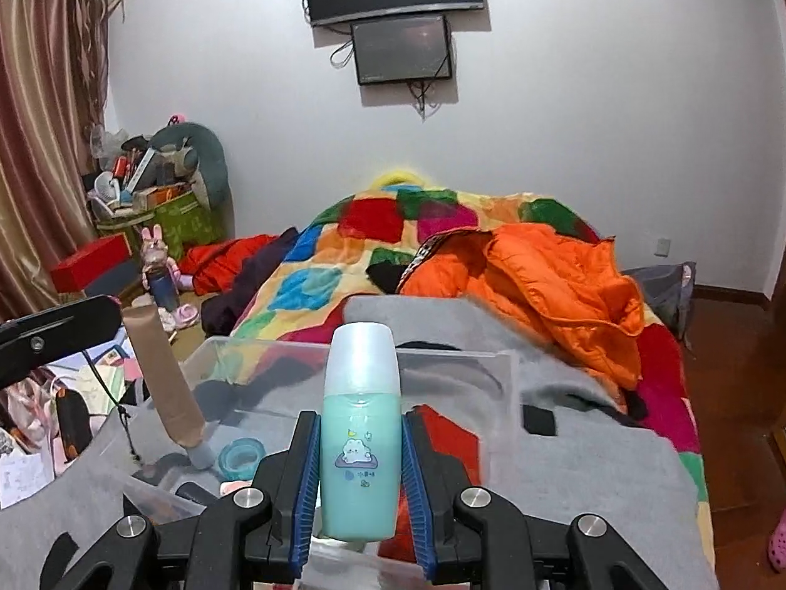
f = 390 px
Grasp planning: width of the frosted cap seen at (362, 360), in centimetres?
2.3 centimetres

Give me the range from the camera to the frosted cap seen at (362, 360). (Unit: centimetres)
12.2 centimetres

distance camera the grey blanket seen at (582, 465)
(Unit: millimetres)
233 millimetres

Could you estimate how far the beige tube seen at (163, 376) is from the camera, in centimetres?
25.2 centimetres

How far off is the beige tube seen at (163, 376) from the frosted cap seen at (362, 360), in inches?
7.6 inches

